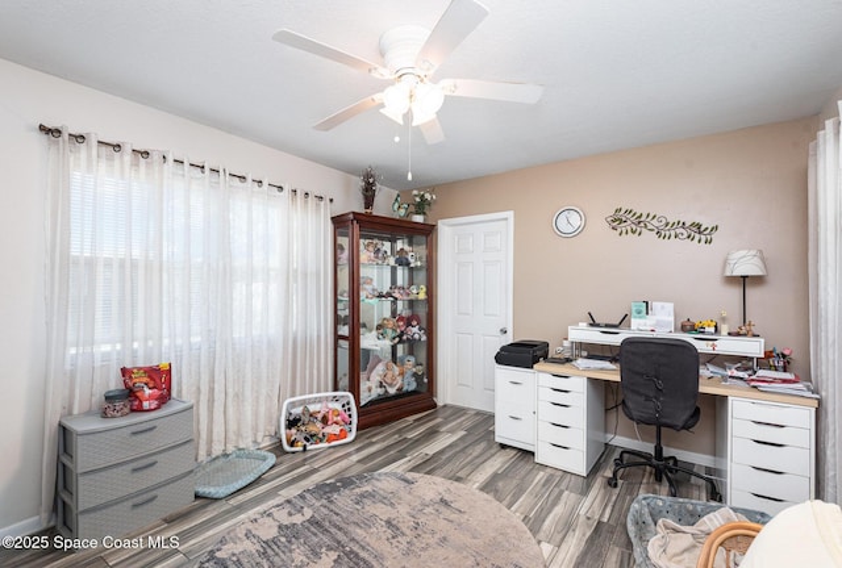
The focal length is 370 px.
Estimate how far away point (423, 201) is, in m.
4.246
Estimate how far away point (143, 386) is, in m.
2.271
